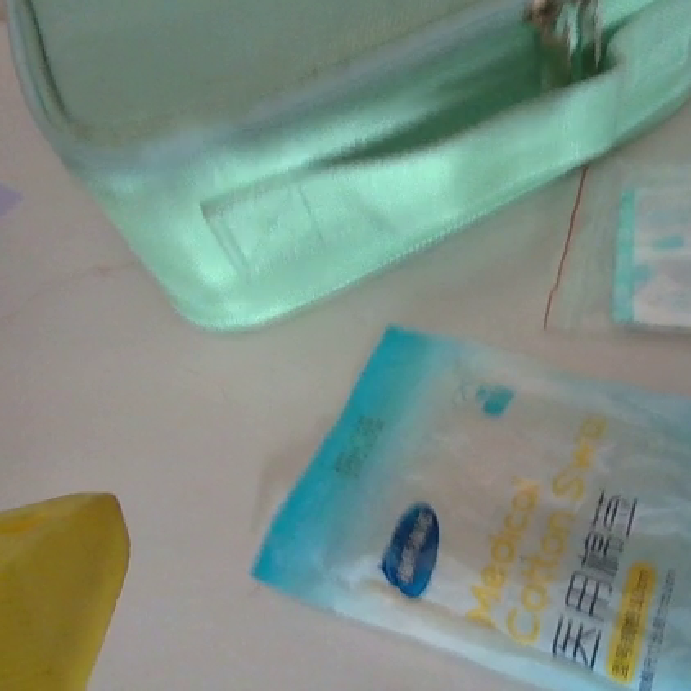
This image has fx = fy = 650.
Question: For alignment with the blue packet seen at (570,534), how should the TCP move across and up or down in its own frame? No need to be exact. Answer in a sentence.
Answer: To line the gripper up with the blue packet seen at (570,534) in its own frame, it should move 0.03 meters to the right and 0.06 meters down.

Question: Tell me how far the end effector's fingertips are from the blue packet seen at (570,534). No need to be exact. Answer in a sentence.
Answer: The blue packet seen at (570,534) sits 0.08 meters from the gripper's fingertips.

